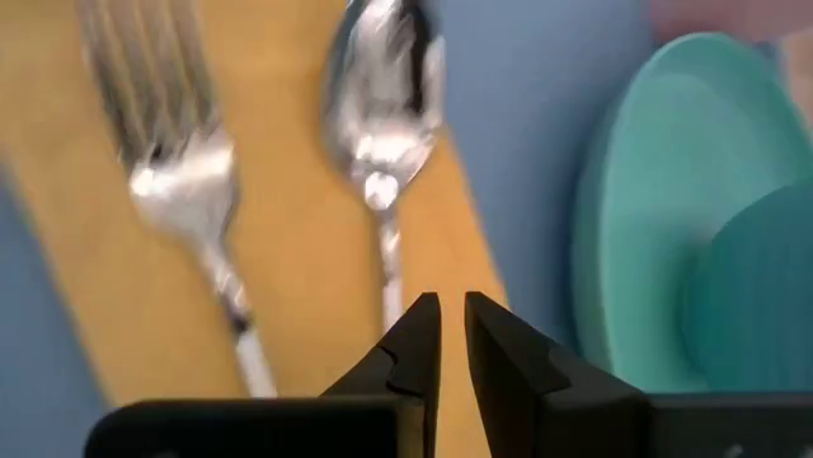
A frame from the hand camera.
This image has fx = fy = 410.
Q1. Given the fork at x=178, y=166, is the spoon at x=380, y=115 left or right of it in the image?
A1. right

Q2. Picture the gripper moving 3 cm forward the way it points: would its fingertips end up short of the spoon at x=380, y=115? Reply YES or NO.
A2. YES

